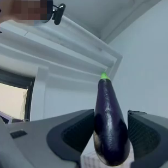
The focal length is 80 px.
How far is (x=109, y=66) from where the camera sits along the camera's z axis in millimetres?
1357

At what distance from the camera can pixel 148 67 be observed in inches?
31.27

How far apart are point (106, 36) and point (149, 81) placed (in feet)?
5.132

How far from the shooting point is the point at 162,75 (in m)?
0.645

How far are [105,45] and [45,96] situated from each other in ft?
3.020

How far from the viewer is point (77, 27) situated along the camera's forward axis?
30.15 inches

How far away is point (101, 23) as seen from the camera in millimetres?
1831

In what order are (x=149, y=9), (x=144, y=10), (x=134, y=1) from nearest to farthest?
(x=149, y=9)
(x=144, y=10)
(x=134, y=1)

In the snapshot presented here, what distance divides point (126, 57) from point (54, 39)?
102.4cm

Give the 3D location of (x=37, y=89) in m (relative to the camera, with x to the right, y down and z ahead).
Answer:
(-0.448, 0.062, 0.802)

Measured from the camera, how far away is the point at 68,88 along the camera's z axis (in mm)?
1082

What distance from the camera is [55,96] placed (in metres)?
0.942

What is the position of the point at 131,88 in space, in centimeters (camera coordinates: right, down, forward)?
(63.0, 7.3, 98.5)

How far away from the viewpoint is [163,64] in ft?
2.057

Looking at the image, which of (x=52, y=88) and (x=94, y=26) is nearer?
(x=52, y=88)

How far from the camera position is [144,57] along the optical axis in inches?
33.53

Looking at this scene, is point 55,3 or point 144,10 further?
point 55,3

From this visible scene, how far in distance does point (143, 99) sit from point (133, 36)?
1.008 meters

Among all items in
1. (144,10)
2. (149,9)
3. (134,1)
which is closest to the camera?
(149,9)

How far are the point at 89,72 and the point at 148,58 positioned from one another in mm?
963

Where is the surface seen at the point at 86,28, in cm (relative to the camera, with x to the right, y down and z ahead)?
(-1.4, -149.5, 195.9)

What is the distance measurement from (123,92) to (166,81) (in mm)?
604

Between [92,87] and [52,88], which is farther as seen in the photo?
[92,87]
